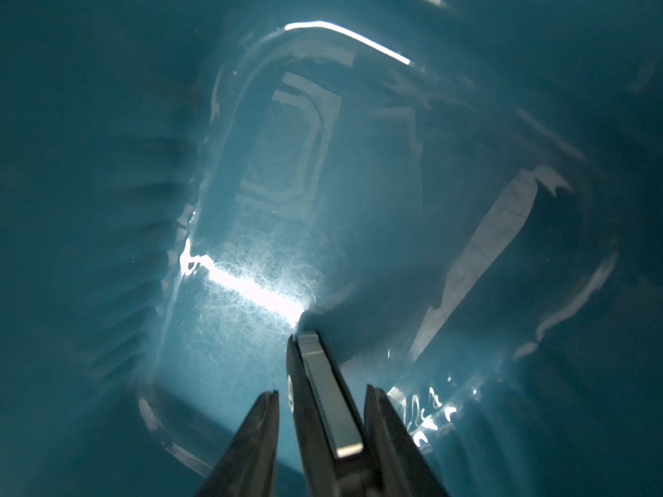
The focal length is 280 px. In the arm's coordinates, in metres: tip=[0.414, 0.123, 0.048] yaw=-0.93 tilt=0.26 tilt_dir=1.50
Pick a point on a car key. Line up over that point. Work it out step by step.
Car key: at (324, 396)
Where the gripper would land: (320, 406)
Error right in the image ~ 0.002 m
Error up in the image ~ 0.009 m
Image right, in the arm's axes = (cos(yaw), sin(yaw)) = (cos(-0.93), sin(-0.93)) = (0.598, -0.802)
Image up, in the arm's axes = (-sin(yaw), cos(yaw)) = (0.802, 0.598)
Move = error right * image right + error up * image up = 0.002 * (0.598, -0.802) + 0.009 * (0.802, 0.598) = (0.008, 0.004) m
Target = tip + move = (0.414, 0.123) + (0.008, 0.004) = (0.422, 0.127) m
Distance to move = sqrt(0.008**2 + 0.004**2) = 0.009 m
Lined up before the move (within 0.02 m)? 0.009 < 0.02, so yes
